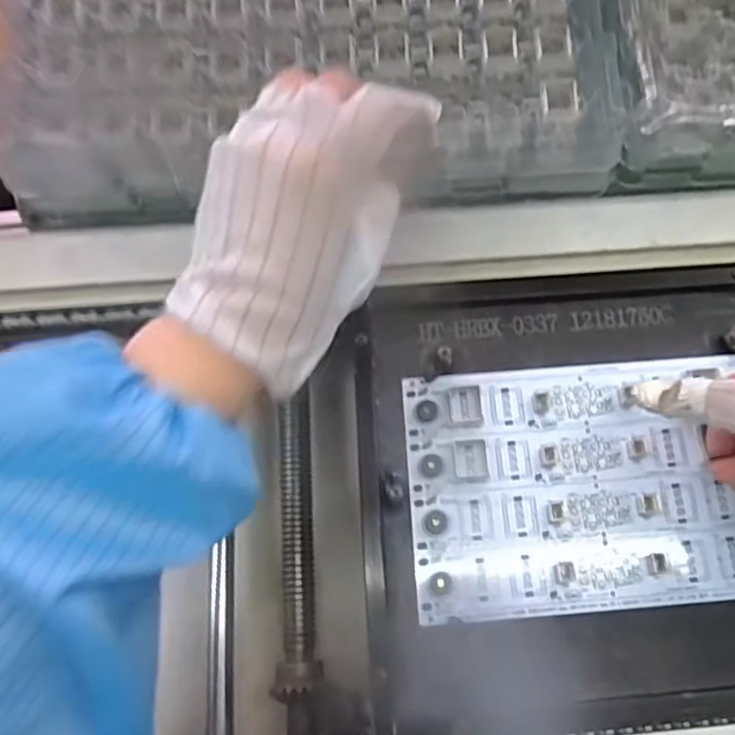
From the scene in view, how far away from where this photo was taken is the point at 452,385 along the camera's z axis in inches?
13.97

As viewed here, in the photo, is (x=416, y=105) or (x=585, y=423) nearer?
(x=416, y=105)

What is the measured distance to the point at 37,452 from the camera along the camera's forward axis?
9.06 inches

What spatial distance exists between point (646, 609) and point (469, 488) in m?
0.11

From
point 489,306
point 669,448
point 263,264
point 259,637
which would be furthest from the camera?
point 259,637

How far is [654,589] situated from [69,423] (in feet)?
0.88

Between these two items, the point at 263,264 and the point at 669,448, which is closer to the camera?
the point at 263,264

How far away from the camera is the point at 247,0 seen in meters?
0.40

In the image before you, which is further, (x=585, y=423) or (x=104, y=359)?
(x=585, y=423)

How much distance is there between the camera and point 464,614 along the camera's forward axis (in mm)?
312

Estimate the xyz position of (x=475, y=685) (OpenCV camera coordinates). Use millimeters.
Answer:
(54, 156, 304)

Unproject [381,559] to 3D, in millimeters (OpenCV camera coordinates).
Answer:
(8, 98, 324)

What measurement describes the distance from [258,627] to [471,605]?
0.17m

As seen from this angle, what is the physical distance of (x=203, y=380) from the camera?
0.27 metres

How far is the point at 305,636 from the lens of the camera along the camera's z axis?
0.39 m

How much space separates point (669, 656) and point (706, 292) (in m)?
0.20

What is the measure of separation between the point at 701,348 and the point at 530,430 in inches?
4.27

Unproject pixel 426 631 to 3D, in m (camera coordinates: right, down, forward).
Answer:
(0.030, 0.131, 0.311)

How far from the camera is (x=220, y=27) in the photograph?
393 millimetres

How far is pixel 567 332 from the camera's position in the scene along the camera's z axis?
0.36 meters

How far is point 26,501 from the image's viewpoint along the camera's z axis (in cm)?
22.8

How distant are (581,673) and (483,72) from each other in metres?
0.32

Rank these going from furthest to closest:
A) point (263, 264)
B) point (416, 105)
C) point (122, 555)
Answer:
point (416, 105)
point (263, 264)
point (122, 555)
